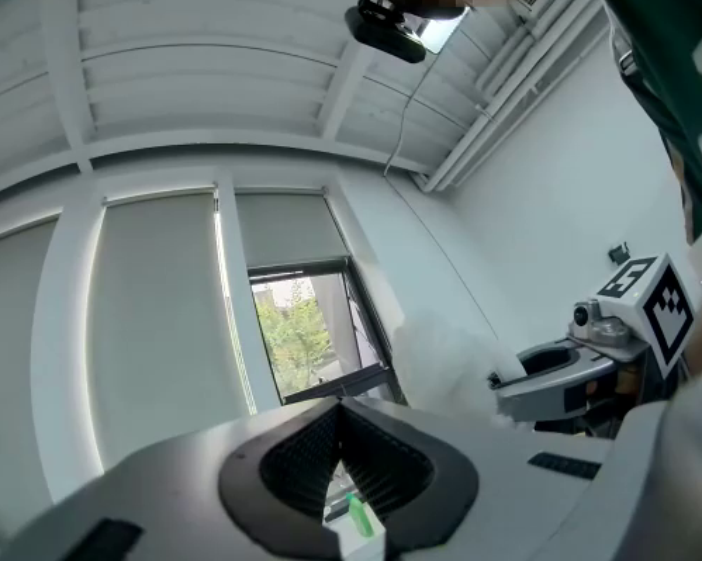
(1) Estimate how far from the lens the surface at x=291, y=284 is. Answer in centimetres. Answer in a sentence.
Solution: The surface at x=291, y=284 is at a depth of 138.2 centimeters.
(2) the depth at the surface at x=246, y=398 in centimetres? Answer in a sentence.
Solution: The surface at x=246, y=398 sits 79.4 centimeters from the camera.
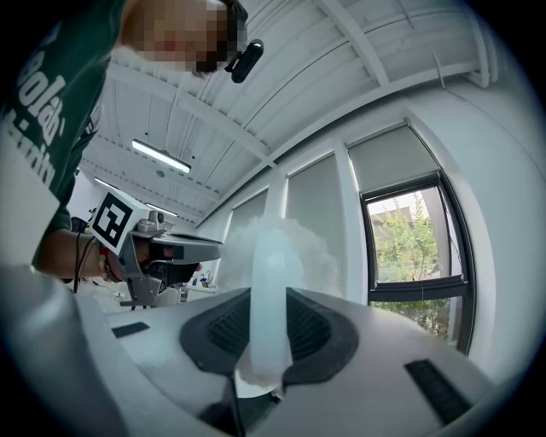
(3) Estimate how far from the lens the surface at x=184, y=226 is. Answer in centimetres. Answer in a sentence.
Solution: The surface at x=184, y=226 is at a depth of 504.5 centimeters.
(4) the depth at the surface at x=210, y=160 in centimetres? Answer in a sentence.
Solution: The surface at x=210, y=160 sits 205.4 centimeters from the camera.
